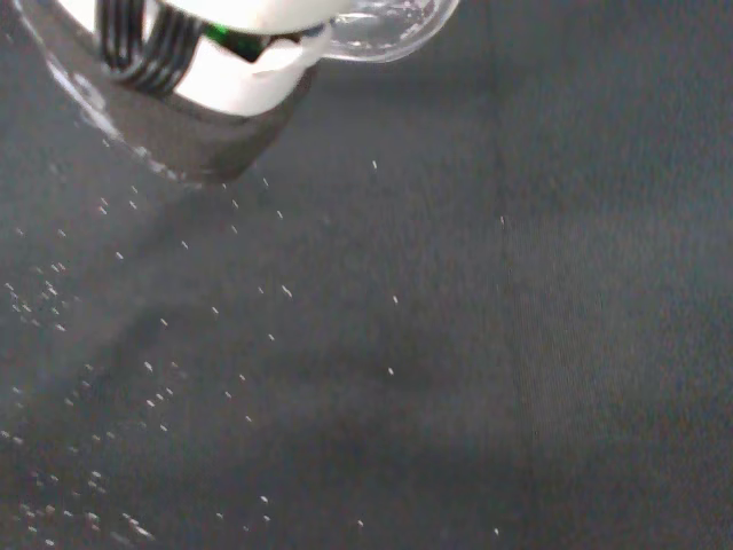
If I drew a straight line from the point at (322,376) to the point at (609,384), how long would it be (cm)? ~8.0 centimeters
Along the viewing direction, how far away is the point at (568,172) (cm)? Roughly 23.5 centimeters from the viewpoint.
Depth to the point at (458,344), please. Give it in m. Approximately 0.204 meters.
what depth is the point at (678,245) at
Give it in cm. The point at (678,245) sits about 21.5 centimeters away.
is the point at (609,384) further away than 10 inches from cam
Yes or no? no
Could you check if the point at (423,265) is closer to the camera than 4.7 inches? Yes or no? no
